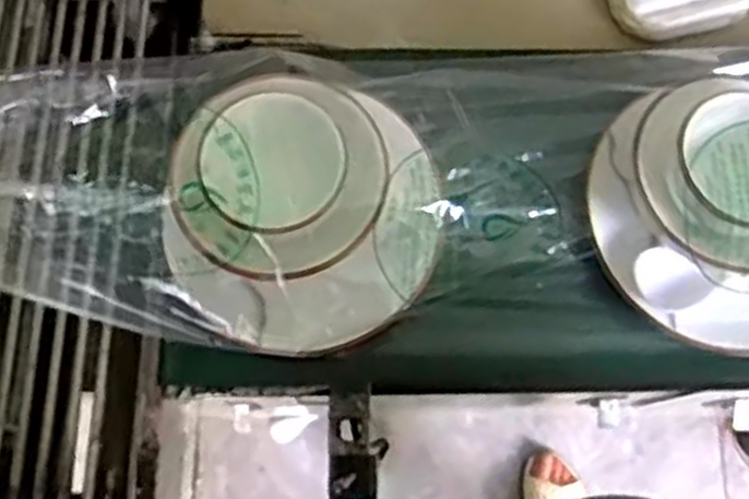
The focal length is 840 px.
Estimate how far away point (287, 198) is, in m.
0.403
